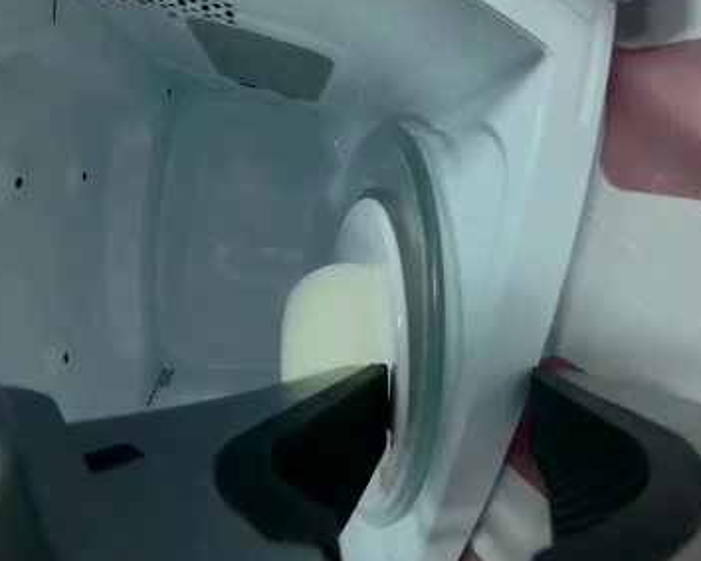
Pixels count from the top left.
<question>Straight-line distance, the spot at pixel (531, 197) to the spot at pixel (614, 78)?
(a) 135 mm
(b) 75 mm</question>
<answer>b</answer>
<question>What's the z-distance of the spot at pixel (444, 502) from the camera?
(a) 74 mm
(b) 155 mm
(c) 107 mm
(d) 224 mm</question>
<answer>c</answer>
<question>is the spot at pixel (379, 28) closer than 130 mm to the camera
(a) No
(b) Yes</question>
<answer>b</answer>
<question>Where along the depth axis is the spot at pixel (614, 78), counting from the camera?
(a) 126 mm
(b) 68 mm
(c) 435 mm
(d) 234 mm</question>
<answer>b</answer>
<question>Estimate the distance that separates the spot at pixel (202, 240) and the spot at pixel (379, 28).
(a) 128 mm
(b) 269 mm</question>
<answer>b</answer>
